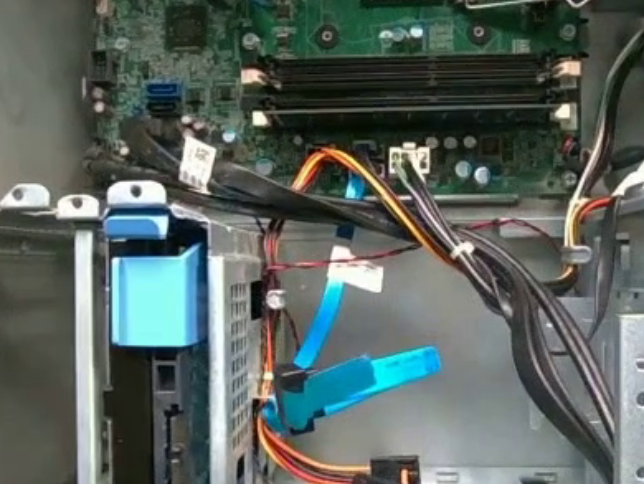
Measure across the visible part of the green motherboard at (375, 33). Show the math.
True size ≈ 24.4 cm
Edges: (96, 33), (583, 33)
Apparent size = 583 − 96 = 487 px
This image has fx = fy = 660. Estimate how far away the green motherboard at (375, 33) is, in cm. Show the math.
Distance = focal length × true size ÷ apparent size = 660 × 24.4 ÷ 487 = 33.1 cm
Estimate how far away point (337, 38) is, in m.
0.325
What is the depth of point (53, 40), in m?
0.298
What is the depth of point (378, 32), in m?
0.325
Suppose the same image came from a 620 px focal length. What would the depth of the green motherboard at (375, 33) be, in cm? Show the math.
Distance = focal length × true size ÷ apparent size = 620 × 24.4 ÷ 487 = 31.1 cm
